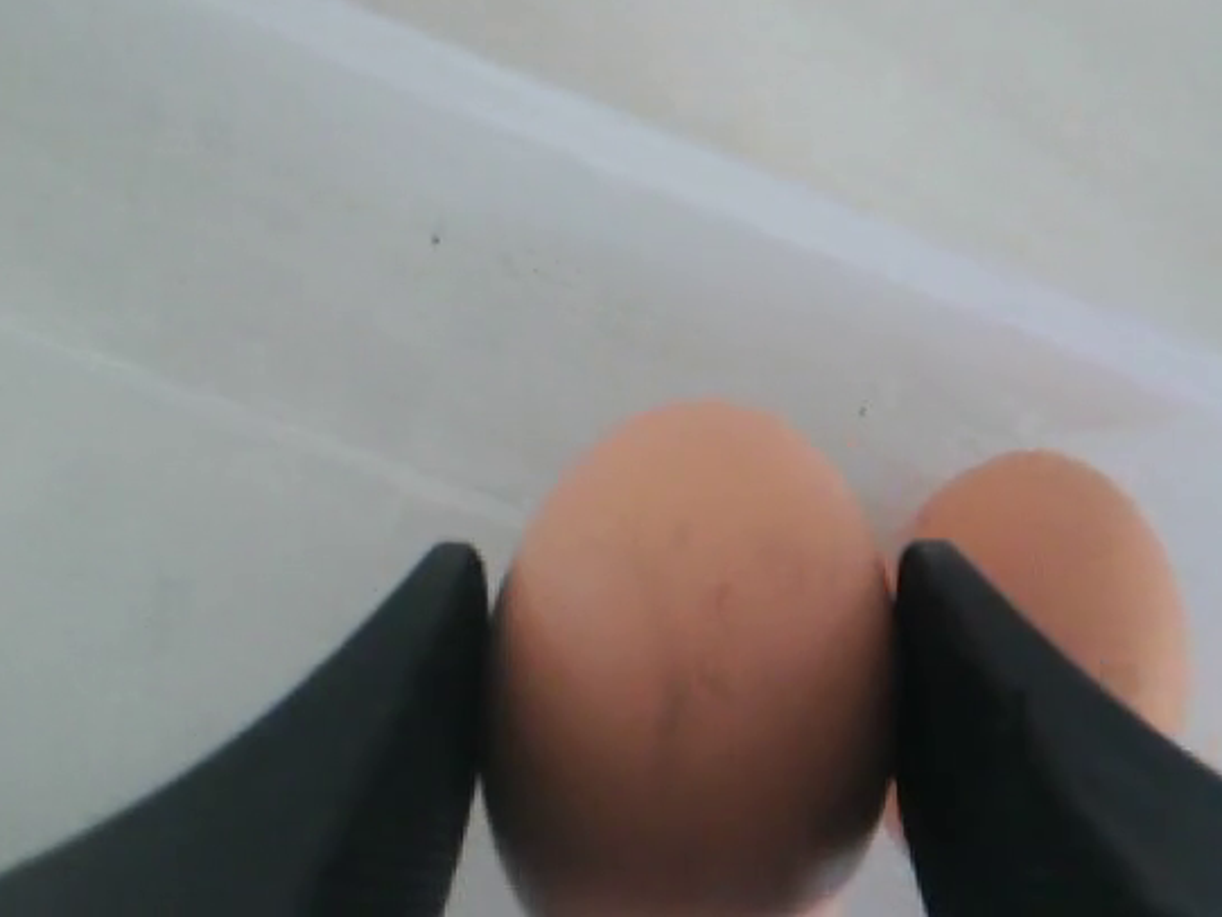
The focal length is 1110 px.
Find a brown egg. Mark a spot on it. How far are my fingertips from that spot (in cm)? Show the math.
Where the fingertips would meet: at (694, 622), depth ≈ 12.0 cm
Brown egg: at (690, 748), depth ≈ 9.0 cm
Forward = object depth - fingertip depth = 9.0 - 12.0 = -3.0 cm
Right of the fingertips ≈ 0.0 cm
Down from the fingertips ≈ 0.2 cm
Distance = sqrt(forward^2 + right^2 + down^2) = sqrt((-3.0)^2 + 0.0^2 + 0.2^2) = 3.0 cm
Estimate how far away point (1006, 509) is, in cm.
13.5
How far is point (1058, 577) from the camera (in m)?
0.13
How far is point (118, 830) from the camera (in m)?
0.07
